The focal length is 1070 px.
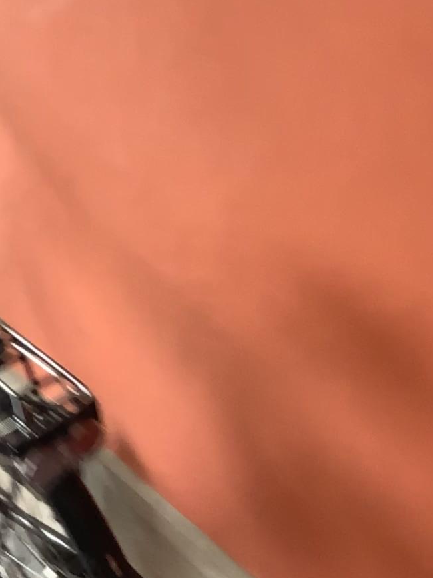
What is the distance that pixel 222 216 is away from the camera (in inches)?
57.1

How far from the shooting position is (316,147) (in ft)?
4.10

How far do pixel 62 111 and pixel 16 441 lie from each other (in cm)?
57

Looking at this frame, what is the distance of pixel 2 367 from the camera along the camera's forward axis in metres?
1.51

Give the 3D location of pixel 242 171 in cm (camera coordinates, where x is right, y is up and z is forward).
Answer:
(3, 15, 138)

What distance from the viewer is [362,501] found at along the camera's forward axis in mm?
1364

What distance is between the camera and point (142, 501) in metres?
1.85

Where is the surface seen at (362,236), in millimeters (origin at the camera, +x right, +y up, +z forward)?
(167, 60, 1225)

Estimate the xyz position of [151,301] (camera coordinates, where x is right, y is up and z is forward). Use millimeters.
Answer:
(-100, -19, 1673)

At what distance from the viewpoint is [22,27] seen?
178 cm

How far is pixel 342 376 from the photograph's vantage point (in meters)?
1.33

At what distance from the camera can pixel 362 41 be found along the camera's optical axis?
1.14 metres

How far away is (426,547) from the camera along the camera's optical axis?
128 cm
